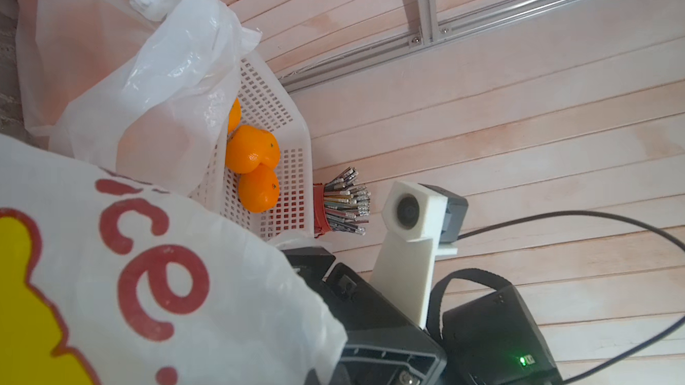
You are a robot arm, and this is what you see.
The orange at (259, 183) sits, compared with the bag at (119, 31), to the right in the photo.
Taking the bag at (119, 31) as reference, the white perforated basket at (270, 112) appears on the right side in the photo.
In image terms, the vertical direction the orange at (259, 183) must move to reach the white perforated basket at (270, 112) is up.
the depth move for the bag at (119, 31) to reach the white perforated basket at (270, 112), relative to the camera, is farther
Vertical direction in the photo, the orange at (259, 183) to the bag at (119, 31): up.
Along the camera's depth axis, the orange at (259, 183) relative to the bag at (119, 31) is farther.
